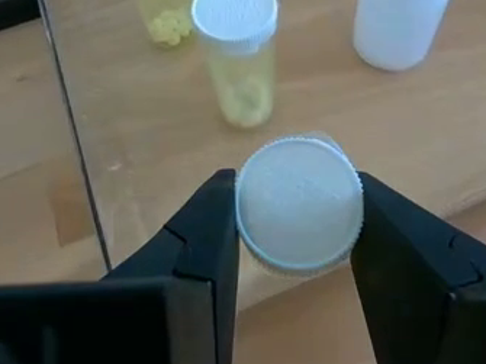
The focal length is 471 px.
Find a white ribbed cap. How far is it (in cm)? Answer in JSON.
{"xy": [296, 200], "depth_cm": 9.5}
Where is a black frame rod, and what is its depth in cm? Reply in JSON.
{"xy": [72, 113], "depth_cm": 20.3}
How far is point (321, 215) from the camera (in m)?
0.093
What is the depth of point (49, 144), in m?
0.248
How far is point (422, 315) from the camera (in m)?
0.071
